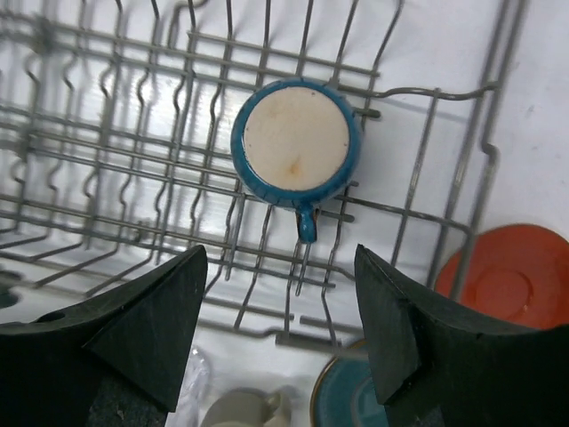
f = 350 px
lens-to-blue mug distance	207 millimetres
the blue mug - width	80 millimetres
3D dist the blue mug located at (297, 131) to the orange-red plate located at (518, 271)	212 millimetres
